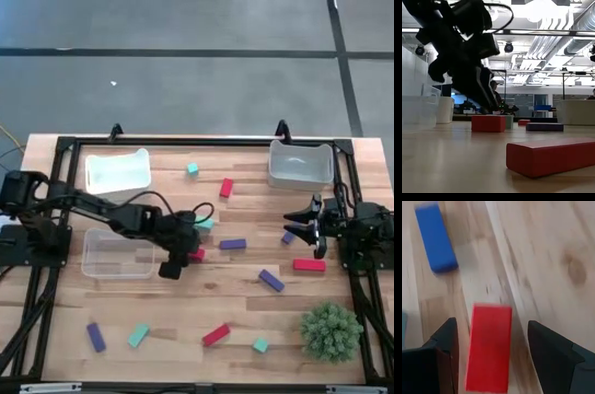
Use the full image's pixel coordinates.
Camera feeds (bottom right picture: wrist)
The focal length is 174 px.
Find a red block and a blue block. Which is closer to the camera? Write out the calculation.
Red block: pixel (490, 356), depth ≈ 11.6 cm
Blue block: pixel (434, 236), depth ≈ 16.7 cm
Comparison: 11.6 < 16.7
Closer: red block
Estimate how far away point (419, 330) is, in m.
0.154
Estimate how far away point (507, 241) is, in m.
0.174
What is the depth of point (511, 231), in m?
0.177
